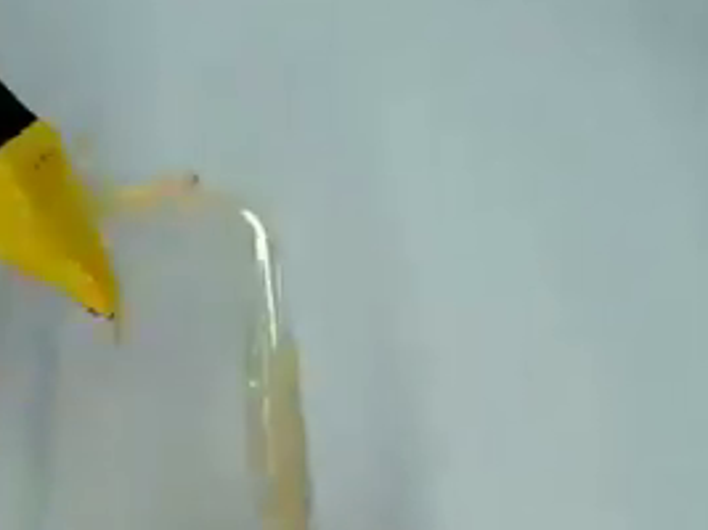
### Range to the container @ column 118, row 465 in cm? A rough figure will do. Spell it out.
Twenty centimetres.

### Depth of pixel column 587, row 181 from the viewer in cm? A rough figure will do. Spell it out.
Twenty-seven centimetres.

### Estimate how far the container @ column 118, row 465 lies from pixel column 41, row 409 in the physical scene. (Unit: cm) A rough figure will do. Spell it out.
Four centimetres.

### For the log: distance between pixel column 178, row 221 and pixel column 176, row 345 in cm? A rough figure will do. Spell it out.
Six centimetres.

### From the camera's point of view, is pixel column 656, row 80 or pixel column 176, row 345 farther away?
Pixel column 656, row 80.

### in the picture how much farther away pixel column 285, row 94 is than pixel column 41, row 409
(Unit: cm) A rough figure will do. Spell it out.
Eight centimetres.

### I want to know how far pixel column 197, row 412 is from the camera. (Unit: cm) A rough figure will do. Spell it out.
Twenty-one centimetres.

